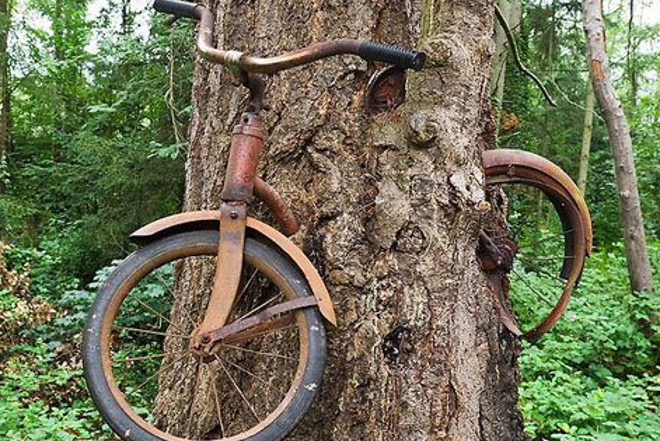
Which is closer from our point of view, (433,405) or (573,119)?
(433,405)

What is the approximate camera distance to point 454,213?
57.7 inches

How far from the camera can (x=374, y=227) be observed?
145 cm

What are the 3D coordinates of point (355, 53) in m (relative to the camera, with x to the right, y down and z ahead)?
(0.05, -0.33, 1.25)

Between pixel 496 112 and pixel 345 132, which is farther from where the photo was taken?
pixel 496 112

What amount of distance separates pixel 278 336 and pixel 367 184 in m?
0.41

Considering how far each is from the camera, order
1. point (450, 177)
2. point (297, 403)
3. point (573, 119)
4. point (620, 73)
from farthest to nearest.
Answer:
point (620, 73), point (573, 119), point (450, 177), point (297, 403)

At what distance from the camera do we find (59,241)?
29.3 feet

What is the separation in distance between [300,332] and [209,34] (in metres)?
0.75

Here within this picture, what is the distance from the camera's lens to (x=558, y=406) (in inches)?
176

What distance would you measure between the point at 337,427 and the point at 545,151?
13221 millimetres

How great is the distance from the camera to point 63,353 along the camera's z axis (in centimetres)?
626

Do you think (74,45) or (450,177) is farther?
(74,45)

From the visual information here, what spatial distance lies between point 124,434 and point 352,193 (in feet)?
2.30

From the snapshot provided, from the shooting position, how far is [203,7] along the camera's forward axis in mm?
1583

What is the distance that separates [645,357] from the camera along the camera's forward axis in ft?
19.1

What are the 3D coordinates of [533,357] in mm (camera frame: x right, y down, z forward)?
(1721, 1163, 5405)

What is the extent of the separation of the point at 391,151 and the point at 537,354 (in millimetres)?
4514

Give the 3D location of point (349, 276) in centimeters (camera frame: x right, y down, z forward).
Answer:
(4, 13, 143)

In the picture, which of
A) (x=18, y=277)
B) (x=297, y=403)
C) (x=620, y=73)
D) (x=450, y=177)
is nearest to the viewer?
(x=297, y=403)

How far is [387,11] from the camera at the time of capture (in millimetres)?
1582

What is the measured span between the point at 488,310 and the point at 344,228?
422 mm

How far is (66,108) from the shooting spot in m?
11.9
